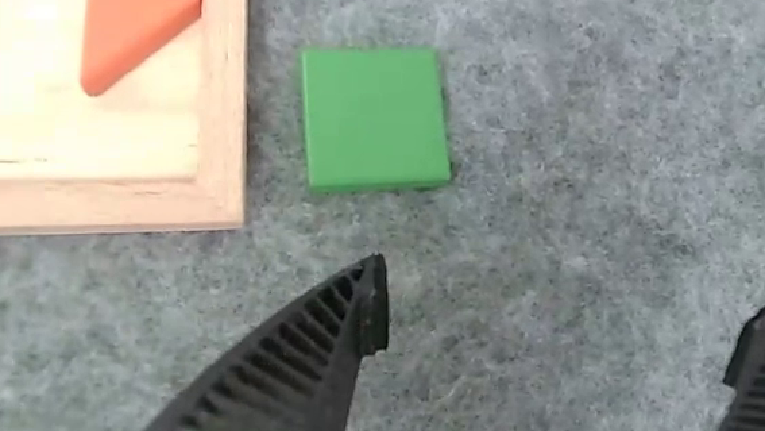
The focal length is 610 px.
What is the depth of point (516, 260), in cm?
16.2
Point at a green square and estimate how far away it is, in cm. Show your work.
Position in the image: (374, 116)
Opposite edges: (374, 48), (378, 189)
Span in the image = √((378 − 374)² + (189 − 48)²) = 141 px
True span ≈ 3.7 cm
Depth = focal length × true span ÷ span in the image = 610 × 3.7 ÷ 141 = 16.0 cm
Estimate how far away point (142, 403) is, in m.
0.136
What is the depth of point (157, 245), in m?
0.145
